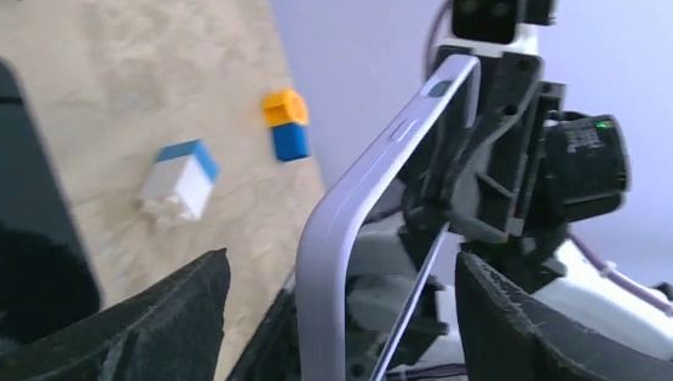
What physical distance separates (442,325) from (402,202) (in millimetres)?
286

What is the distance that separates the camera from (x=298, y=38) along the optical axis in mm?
732

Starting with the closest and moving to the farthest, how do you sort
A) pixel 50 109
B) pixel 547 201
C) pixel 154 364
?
pixel 154 364 → pixel 50 109 → pixel 547 201

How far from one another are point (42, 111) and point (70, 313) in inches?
4.48

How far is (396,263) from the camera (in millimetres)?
199

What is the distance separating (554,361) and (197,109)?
0.43m

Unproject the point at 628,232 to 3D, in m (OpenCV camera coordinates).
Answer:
(0.422, 0.061, 0.723)

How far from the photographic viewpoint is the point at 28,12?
12.03 inches

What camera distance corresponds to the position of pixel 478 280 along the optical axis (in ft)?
0.39

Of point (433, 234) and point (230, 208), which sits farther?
point (230, 208)

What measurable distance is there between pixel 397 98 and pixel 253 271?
0.35 m

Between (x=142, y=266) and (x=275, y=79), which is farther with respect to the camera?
(x=275, y=79)

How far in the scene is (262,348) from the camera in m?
0.47

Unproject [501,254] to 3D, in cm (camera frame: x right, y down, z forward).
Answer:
(11.9, 4.6, 36.8)

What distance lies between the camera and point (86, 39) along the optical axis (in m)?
0.35

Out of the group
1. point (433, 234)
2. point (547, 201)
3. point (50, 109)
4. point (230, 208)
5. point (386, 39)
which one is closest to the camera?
point (433, 234)

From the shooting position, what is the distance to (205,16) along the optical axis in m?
0.51

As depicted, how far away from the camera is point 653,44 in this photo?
0.65 meters

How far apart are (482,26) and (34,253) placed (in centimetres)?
27.1

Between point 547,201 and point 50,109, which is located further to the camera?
point 547,201

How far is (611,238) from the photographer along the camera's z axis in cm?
73.0

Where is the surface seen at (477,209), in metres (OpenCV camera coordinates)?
(0.068, 0.009, 0.248)

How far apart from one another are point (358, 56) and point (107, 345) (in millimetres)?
679
